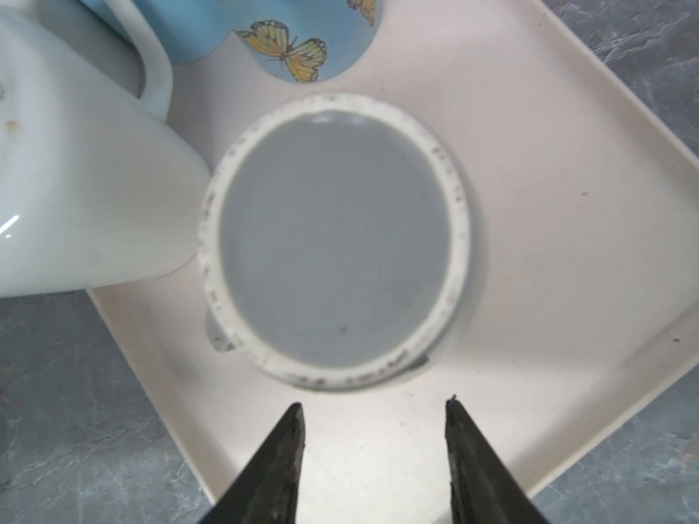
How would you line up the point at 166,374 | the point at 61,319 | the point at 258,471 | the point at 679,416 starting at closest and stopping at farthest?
1. the point at 258,471
2. the point at 679,416
3. the point at 166,374
4. the point at 61,319

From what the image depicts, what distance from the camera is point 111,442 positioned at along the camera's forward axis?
183mm

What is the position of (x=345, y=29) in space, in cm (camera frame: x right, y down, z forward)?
(-0.1, -10.6, 14.2)

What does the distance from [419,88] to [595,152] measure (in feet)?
0.303

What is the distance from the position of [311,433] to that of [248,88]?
0.184 m

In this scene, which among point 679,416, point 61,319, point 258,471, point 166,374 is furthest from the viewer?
point 61,319

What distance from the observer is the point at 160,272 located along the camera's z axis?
0.168 metres

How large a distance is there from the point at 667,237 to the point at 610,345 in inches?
2.11

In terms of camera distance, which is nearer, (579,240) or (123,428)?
(579,240)

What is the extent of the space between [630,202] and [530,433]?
0.369 feet

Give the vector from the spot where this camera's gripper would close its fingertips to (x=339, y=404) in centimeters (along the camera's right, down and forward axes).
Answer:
(-1.2, 2.0, 5.8)

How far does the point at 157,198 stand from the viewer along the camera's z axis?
5.44 inches

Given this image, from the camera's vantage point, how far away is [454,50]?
0.152 meters

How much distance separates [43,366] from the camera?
0.196m

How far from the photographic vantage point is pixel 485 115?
0.147 metres

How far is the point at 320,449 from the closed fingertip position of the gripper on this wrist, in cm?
7.5

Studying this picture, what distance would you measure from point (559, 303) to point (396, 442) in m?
0.101

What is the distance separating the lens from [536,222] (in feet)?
0.455

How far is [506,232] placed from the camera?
14.1 centimetres

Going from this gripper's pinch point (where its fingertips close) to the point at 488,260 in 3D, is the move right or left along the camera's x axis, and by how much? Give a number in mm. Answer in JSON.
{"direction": "right", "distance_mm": 62}

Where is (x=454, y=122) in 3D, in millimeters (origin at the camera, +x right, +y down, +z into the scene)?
(56, -69, 150)

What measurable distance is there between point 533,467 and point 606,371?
0.053m

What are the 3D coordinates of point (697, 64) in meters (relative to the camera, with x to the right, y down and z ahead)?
(0.171, -0.091, 0.130)

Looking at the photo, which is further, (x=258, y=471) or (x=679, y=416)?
(x=679, y=416)

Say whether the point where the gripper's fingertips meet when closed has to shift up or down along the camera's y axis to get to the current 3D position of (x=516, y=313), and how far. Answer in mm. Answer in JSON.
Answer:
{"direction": "up", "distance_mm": 25}

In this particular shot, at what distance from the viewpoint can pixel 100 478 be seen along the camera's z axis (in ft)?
0.599
